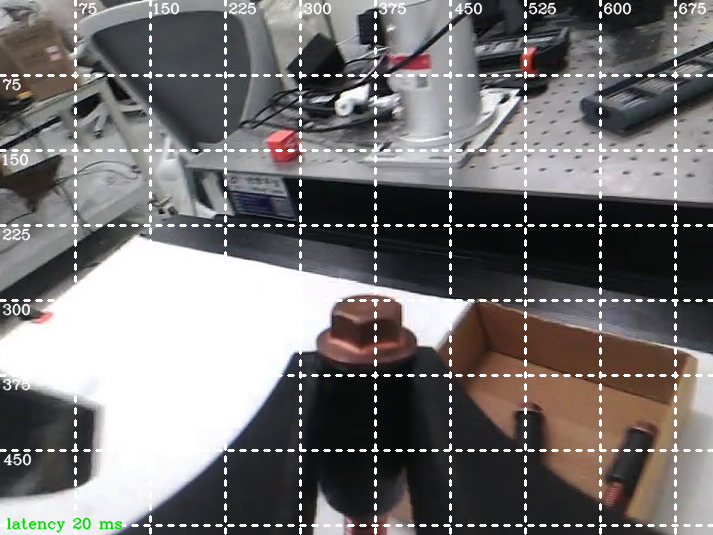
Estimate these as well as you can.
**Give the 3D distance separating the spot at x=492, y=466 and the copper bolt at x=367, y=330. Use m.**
0.035 meters.

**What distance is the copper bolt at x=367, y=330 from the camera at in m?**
0.104 meters.

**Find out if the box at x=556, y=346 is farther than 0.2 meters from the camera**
Yep.

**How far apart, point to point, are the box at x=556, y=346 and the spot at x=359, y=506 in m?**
0.282 meters.

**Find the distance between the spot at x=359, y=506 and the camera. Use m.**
0.116 meters.

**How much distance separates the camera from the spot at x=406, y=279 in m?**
0.508 meters.

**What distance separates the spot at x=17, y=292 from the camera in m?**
2.133 meters.

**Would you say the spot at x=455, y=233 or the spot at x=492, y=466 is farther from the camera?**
The spot at x=455, y=233.

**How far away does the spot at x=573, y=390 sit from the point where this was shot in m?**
0.364 meters.

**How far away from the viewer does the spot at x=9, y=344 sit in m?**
0.585 meters.

